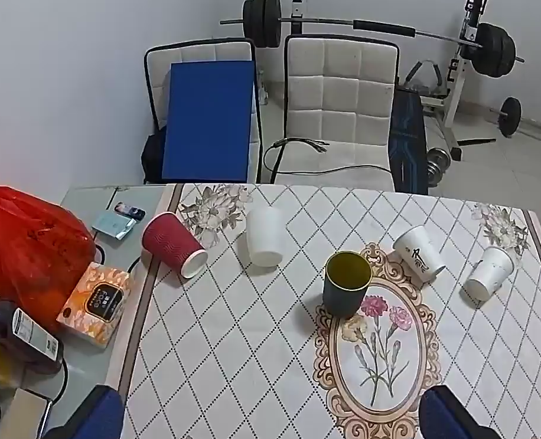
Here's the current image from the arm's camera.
camera-to-point <43, 71> distance: 67.4 cm.
foreground pick, point <81, 10> vs point <491, 353>: Point <491, 353>.
measured depth of point <495, 233>: 62.6 cm.
distance camera to point <525, 147>: 234.1 cm.
